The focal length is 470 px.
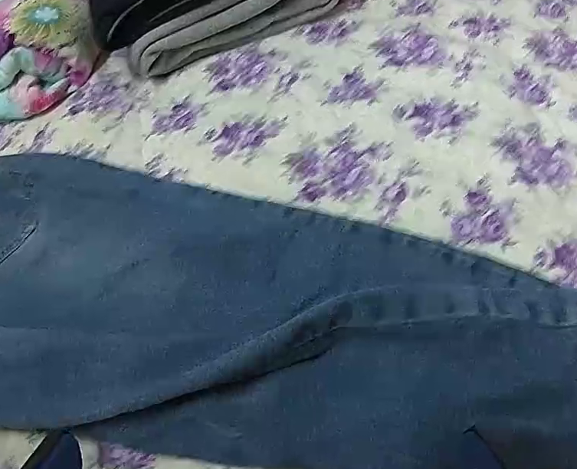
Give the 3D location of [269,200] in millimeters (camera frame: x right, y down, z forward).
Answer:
(-13, -24, 328)

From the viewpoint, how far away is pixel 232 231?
31.9 centimetres

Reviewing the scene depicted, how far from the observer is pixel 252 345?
0.829ft

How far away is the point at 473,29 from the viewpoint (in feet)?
1.349

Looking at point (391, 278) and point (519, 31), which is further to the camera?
point (519, 31)

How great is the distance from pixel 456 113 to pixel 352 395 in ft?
0.773

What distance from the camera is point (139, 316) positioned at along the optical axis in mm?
282

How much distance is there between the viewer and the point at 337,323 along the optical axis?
25.8 cm

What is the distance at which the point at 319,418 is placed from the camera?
0.235 m

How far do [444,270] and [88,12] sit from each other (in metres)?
0.460

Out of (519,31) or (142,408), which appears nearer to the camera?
(142,408)

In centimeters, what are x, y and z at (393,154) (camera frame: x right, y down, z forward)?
(7.6, -6.0, 33.6)

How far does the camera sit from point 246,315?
274 mm

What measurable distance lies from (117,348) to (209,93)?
249 mm

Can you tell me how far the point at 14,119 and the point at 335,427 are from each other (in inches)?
18.59

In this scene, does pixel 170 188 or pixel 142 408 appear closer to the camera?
pixel 142 408

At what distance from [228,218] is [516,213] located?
0.646 ft

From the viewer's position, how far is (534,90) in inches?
13.97

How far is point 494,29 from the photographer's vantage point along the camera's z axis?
0.408 metres

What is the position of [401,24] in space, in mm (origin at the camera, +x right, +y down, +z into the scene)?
(112, -213, 429)

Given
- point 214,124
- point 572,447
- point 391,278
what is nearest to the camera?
point 572,447

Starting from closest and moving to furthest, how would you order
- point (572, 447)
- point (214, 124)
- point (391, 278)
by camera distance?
point (572, 447)
point (391, 278)
point (214, 124)

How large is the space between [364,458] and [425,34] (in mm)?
376
